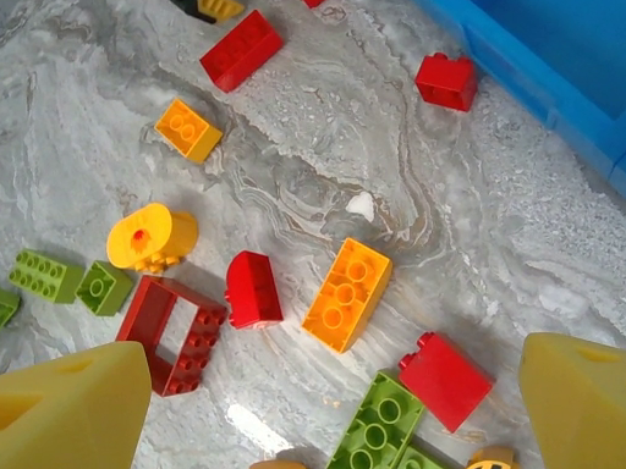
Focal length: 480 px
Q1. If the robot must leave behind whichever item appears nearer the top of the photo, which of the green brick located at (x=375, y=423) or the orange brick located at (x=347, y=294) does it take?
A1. The green brick.

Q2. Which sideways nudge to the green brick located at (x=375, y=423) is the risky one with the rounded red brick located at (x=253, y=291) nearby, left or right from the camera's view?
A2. Left.

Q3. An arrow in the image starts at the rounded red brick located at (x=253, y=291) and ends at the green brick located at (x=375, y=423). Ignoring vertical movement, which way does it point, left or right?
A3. Right.

